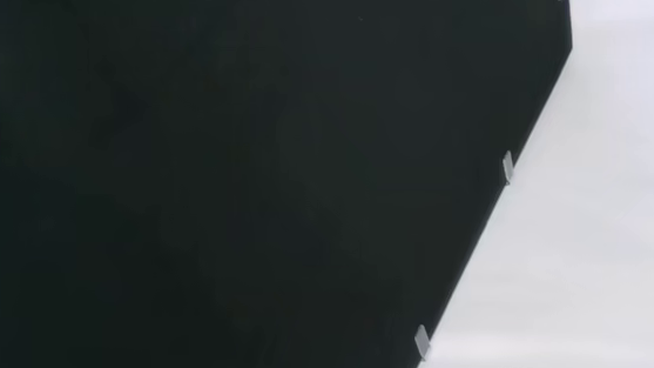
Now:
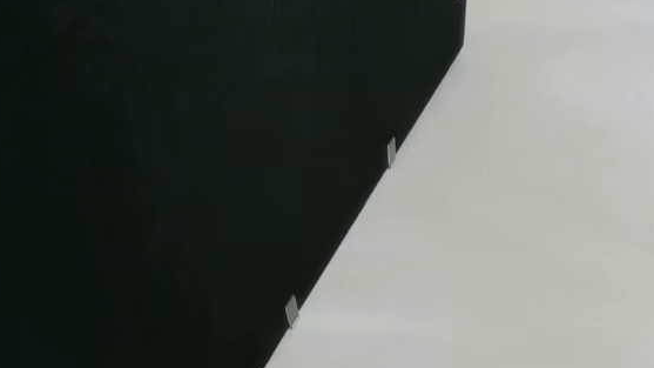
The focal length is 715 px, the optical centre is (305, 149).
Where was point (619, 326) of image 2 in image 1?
out of view
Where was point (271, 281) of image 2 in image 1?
[396, 311]
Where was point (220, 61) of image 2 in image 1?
[315, 91]
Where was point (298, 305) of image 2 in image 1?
[428, 334]
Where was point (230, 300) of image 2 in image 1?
[356, 333]
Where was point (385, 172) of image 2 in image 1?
[504, 189]
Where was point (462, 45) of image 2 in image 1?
[571, 47]
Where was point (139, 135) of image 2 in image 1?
[243, 172]
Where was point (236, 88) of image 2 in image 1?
[335, 116]
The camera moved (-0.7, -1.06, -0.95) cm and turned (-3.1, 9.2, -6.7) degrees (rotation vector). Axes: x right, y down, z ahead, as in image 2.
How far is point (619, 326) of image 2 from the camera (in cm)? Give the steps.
Match in image 1: out of view, so can't triangulate
Estimated depth ≈ 76.7 cm
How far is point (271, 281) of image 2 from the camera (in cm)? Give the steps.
Match in image 1: (396, 311)
Lens distortion: small
Corrected for the turn = (396, 311) rotated by (3.1, -9.2, 6.7) degrees = (264, 273)
Shift in y = 273 - 281 = -8 px, too small to triangulate
Estimated depth ≈ 72.5 cm
